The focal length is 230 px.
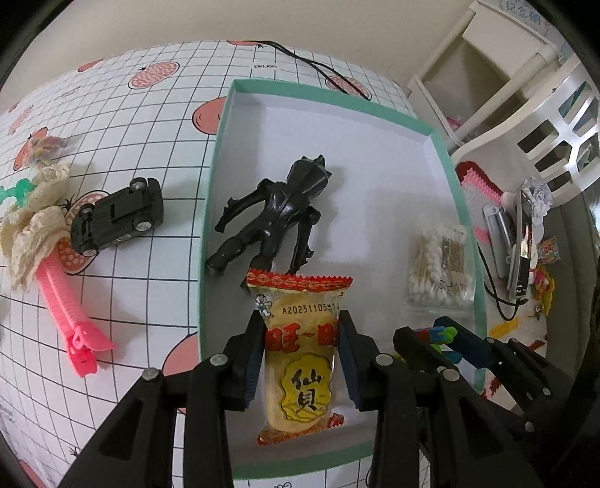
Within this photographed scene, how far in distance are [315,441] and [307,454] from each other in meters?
0.011

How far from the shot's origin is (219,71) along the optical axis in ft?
0.547

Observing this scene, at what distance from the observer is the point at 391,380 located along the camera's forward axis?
6.6 cm

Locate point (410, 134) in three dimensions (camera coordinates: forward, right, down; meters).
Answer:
(0.195, 0.115, -0.125)

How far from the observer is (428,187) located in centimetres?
19.0

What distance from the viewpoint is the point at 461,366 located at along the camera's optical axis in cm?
15.4

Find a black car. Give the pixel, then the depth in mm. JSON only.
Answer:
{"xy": [118, 218], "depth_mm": 92}

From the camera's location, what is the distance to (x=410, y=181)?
183 mm

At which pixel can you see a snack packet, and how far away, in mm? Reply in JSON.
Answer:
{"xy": [300, 349], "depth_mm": 101}

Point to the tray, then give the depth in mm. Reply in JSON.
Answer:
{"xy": [208, 210], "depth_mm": 119}

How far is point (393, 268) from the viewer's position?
15.4cm

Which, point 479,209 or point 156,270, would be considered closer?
point 156,270

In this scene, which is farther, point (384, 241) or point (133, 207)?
point (384, 241)

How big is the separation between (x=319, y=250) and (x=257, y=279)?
0.050 meters

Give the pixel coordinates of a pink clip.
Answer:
(66, 312)

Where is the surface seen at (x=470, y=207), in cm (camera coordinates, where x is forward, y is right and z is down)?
(22.8, 21.5, -6.0)

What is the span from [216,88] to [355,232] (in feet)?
0.580

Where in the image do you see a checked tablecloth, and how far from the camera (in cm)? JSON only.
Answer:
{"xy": [124, 124], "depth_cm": 12.6}

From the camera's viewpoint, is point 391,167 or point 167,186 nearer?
point 167,186

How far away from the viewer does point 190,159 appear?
5.36 inches

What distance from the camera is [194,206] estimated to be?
12.9 centimetres

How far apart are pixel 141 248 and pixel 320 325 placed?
10.9 centimetres
